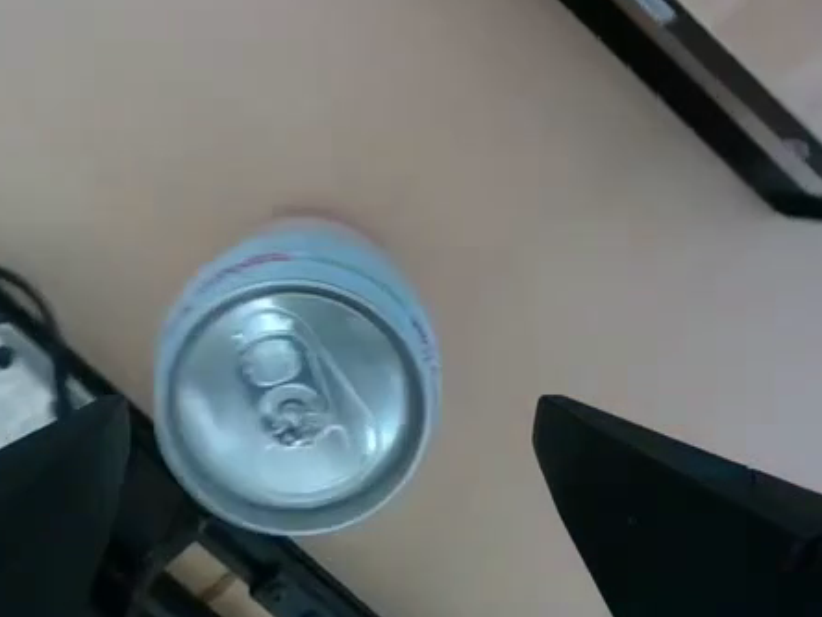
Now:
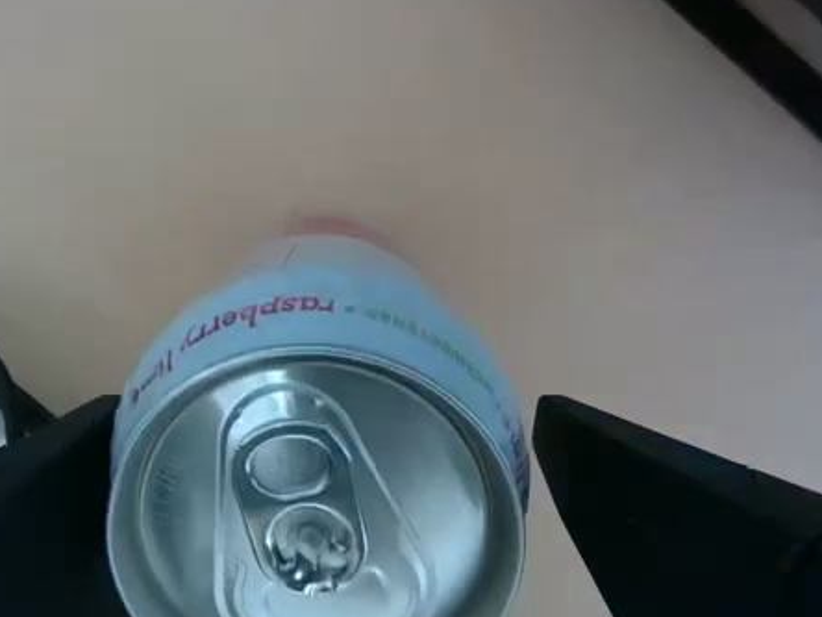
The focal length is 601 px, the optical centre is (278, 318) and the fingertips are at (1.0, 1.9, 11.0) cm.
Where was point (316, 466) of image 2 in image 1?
[293, 360]
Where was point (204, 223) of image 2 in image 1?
[213, 205]
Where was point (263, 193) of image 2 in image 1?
[261, 185]
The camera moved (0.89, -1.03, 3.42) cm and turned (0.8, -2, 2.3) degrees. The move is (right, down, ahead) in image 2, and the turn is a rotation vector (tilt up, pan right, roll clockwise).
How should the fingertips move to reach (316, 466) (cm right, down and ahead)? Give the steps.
In image 1: (293, 360)
Lens distortion: small
With the camera's turn undone = (293, 360) rotated by (-0.8, 2, -2.3) degrees = (316, 367)
Parallax in y = 367 − 466 = -99 px
Pixels from centre = 367 − 318 = 49 px
Depth = (focal length × move down − pixels from centre × move ahead) ÷ parallax = (601 × (-1.03) − 49 × 3.42) ÷ (-99) = (-619.03 − 167.58) ÷ (-99) = -786.61 ÷ (-99) = 7.9 cm
Right of the camera = (x − centre x) × depth ÷ focal length = (316 − 278) × 7.9 ÷ 601 = 0.5 cm
Down from the camera = (y − centre y) × depth ÷ focal length = (466 − 318) × 7.9 ÷ 601 = 1.9 cm
From the fingertips = (right, down, depth) − fingertips = (0.5, 1.9, 7.9) − (1.0, 1.9, 11.0) = (-0.5, 0.0, -3.1) cm
Would closing now pinch that exact spot? maybe
